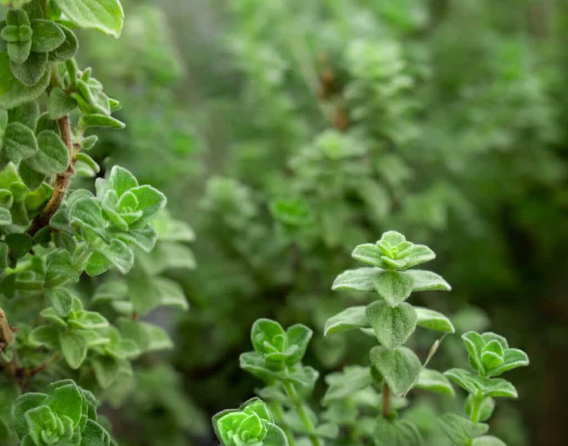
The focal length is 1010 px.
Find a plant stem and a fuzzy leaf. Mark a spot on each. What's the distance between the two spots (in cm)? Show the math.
Plant stem: at (58, 181), depth ≈ 22.2 cm
Fuzzy leaf: at (397, 367), depth ≈ 22.6 cm
Gap across the image ≈ 8.6 cm
Depth gap = 22.6 - 22.2 = 0.4 cm
Straight-line distance = √(gap across the image² + depth gap²) = √(8.6² + 0.4²) = 8.6 cm
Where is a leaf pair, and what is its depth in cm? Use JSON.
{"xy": [492, 354], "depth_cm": 21.9}
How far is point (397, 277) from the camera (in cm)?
22.0
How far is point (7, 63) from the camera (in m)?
0.21
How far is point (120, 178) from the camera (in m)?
0.21
